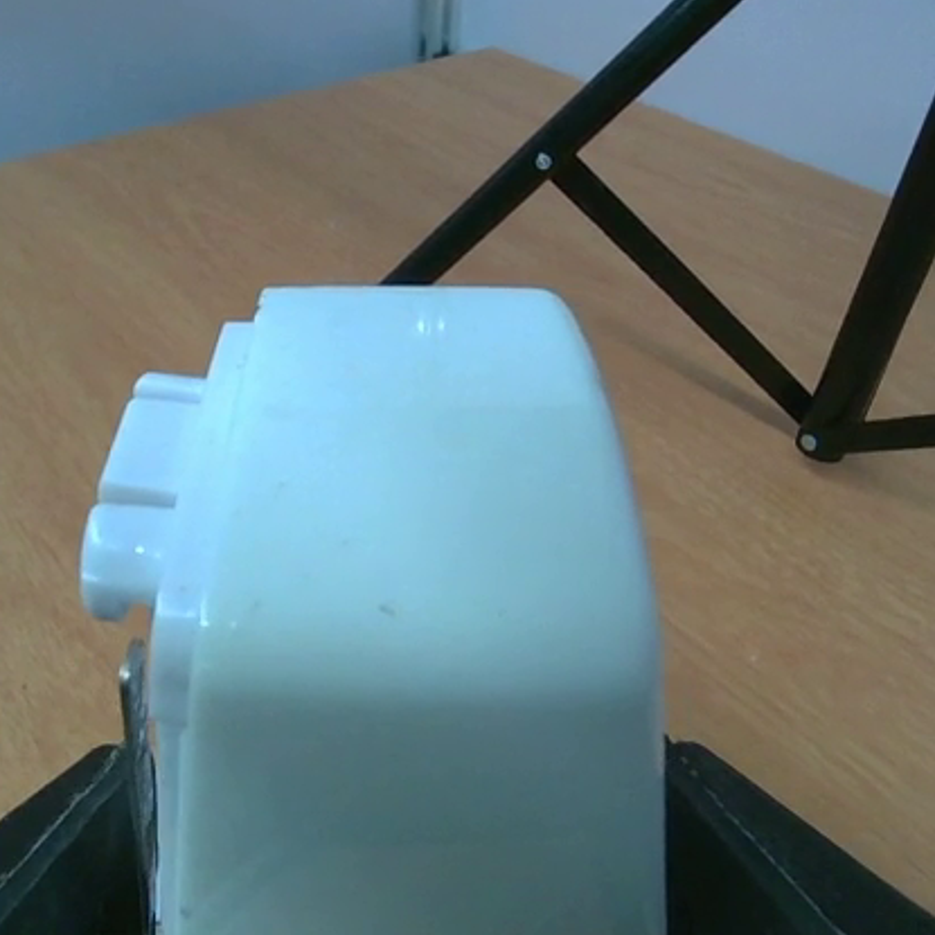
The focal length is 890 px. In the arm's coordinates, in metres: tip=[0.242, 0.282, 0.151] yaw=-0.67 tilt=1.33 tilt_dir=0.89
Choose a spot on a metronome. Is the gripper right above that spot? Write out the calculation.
Metronome: pixel (399, 622)
Going straight down, the gripper lands at: (398, 794)
Gap right in the image ≈ -0.001 m
Gap up in the image ≈ -0.010 m (measured parallel to the ground, though from here the point appears above the landing spot)
Image right, in the arm's axes = (cos(yaw), sin(yaw)) = (cos(-0.67), sin(-0.67)) = (0.784, -0.621)
Image up, in the arm's axes = (-sin(yaw), cos(yaw)) = (0.621, 0.784)
Move = gap right × image right + gap up × image up = -0.001 × (0.784, -0.621) + (-0.010) × (0.621, 0.784) = (-0.007, -0.007) m
New position = tip + move = (0.242, 0.282) + (-0.007, -0.007) = (0.235, 0.275) m
Length of the move = √((-0.007)² + (-0.007)²) = 0.010 m
Lined up (within 0.02 m)? 0.010 < 0.02, so yes
